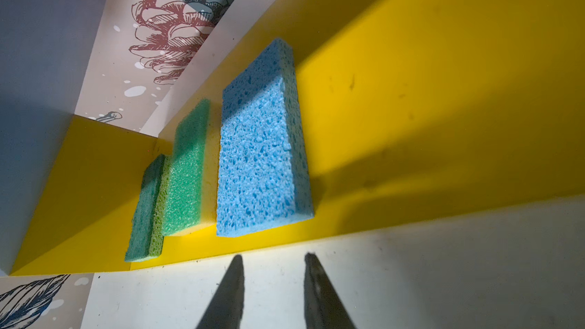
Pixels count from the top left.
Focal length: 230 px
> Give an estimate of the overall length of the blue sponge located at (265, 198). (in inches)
4.5 in
